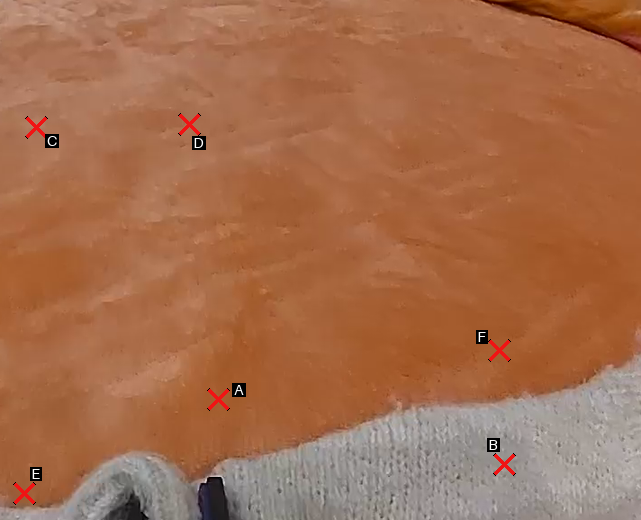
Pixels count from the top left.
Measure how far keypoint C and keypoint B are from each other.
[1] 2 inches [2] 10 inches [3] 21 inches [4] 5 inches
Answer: [2] 10 inches
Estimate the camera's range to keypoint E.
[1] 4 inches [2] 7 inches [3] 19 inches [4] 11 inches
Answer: [1] 4 inches
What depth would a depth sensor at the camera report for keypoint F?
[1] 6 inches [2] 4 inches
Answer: [1] 6 inches
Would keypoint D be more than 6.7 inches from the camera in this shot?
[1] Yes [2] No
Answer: [1] Yes
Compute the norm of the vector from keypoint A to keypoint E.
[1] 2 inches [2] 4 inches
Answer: [1] 2 inches
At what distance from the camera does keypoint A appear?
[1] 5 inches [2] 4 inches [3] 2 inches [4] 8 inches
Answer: [1] 5 inches
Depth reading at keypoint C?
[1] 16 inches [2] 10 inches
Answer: [2] 10 inches
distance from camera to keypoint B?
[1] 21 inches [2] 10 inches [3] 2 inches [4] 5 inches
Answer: [4] 5 inches
